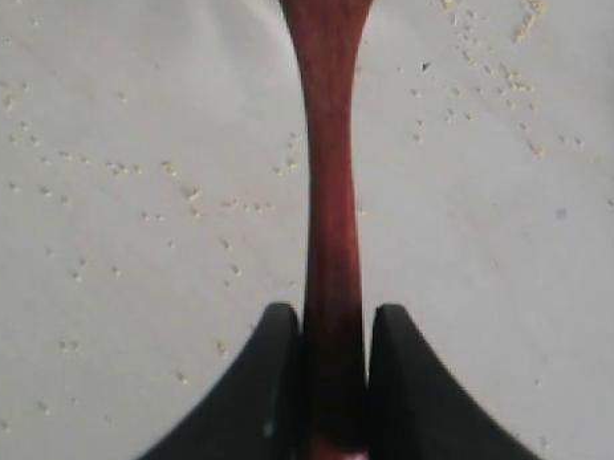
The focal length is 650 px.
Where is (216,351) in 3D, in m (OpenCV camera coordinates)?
(-0.029, 0.040, 0.221)

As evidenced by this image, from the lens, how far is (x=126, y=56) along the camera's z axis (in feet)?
0.793

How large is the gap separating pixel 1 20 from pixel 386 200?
0.508 feet

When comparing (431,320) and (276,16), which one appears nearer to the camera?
(431,320)

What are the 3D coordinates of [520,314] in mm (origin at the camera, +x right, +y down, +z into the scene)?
(76, 30, 234)

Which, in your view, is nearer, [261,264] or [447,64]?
[261,264]

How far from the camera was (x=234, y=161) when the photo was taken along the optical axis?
0.236 meters

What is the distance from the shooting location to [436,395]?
3.42 inches

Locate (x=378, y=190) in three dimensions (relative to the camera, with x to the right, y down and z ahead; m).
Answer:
(0.026, -0.015, 0.239)

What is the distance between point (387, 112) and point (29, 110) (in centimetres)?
12.9

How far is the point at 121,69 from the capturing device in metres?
0.240

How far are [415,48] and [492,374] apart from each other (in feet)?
0.415

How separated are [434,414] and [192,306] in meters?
0.151

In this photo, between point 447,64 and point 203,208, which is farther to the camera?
point 447,64

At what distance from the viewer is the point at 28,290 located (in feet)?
0.723

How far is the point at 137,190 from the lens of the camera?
231mm

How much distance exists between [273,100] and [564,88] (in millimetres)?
117

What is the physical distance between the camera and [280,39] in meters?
0.249

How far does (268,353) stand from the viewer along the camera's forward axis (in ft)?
0.320

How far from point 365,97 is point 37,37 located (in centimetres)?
12.2

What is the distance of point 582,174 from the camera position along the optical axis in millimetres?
249
